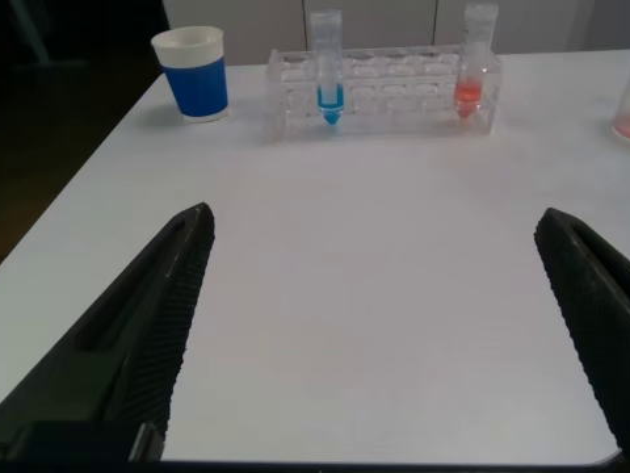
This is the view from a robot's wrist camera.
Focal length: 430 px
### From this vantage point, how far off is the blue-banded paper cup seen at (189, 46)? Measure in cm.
I'd say 44.0 cm.

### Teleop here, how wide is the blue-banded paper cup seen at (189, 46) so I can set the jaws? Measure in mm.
About 63 mm.

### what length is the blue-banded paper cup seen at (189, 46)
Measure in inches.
Approximately 4.1 in.

